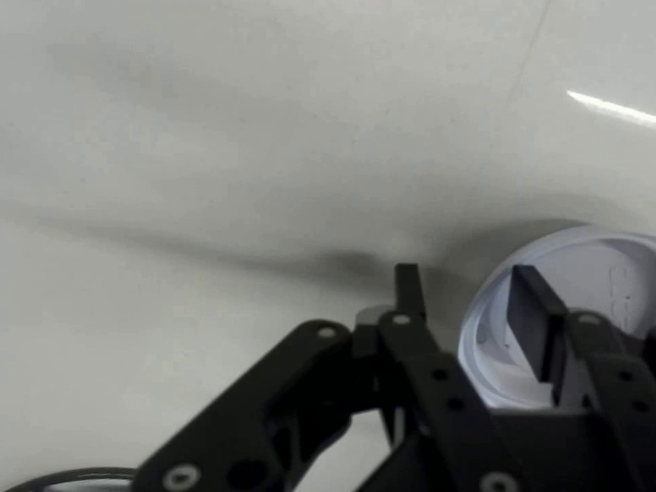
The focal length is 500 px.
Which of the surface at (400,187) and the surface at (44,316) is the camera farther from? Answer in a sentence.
Measured from the camera, the farther of the surface at (400,187) and the surface at (44,316) is the surface at (44,316).
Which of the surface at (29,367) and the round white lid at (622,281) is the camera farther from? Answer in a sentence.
Measured from the camera, the farther of the surface at (29,367) and the round white lid at (622,281) is the surface at (29,367).
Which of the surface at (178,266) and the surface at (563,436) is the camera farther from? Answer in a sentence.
Measured from the camera, the farther of the surface at (178,266) and the surface at (563,436) is the surface at (178,266).
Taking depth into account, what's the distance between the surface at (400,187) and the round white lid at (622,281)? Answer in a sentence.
Measured in 3D, the distance from the surface at (400,187) to the round white lid at (622,281) is 84 mm.
